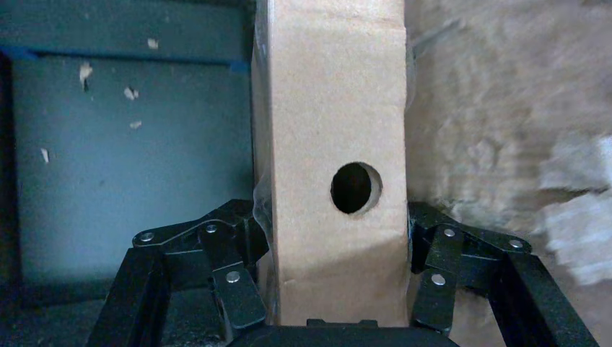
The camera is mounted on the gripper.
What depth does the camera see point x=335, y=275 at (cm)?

Roughly 11.2 centimetres

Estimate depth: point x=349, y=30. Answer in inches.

Roughly 4.3 inches

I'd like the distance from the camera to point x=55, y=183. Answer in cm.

Roughly 23.5 centimetres

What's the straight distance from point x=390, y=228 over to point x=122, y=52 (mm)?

Roughly 236 millimetres

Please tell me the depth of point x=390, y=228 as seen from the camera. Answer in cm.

Roughly 11.6 centimetres

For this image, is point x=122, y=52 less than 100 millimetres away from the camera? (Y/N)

N

